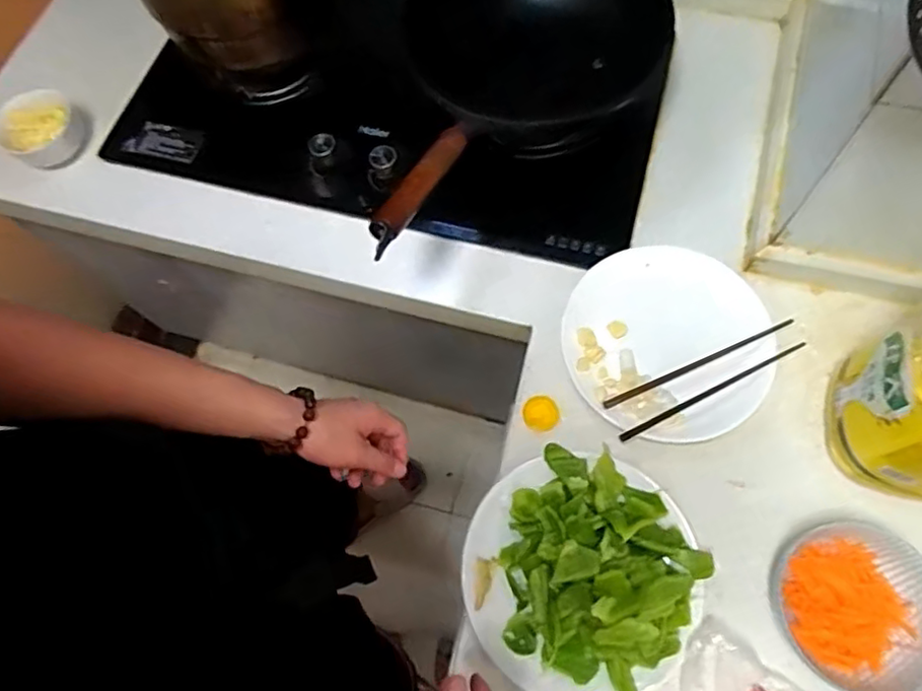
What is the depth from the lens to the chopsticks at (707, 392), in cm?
73.3
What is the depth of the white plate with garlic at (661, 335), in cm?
76.6
